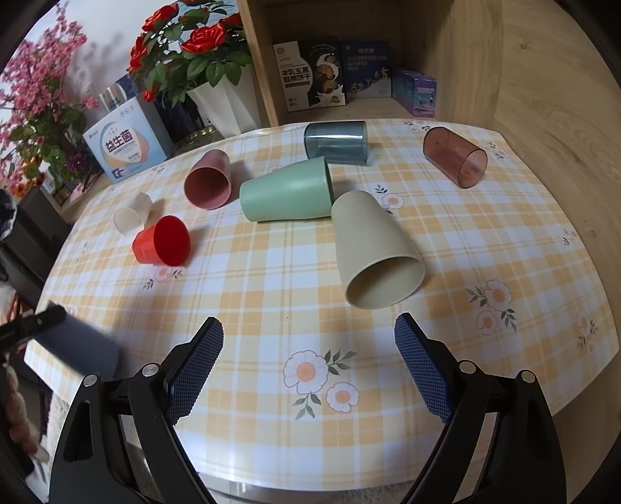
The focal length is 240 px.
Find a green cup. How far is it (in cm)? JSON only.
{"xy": [296, 191], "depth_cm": 24.8}
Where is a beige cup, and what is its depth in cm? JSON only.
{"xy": [378, 259], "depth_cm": 16.2}
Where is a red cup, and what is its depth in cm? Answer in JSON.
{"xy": [165, 242], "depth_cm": 25.7}
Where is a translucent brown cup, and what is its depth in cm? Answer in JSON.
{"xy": [456, 156], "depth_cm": 26.4}
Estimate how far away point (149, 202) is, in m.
0.35
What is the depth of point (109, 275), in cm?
29.9
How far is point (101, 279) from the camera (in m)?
0.30
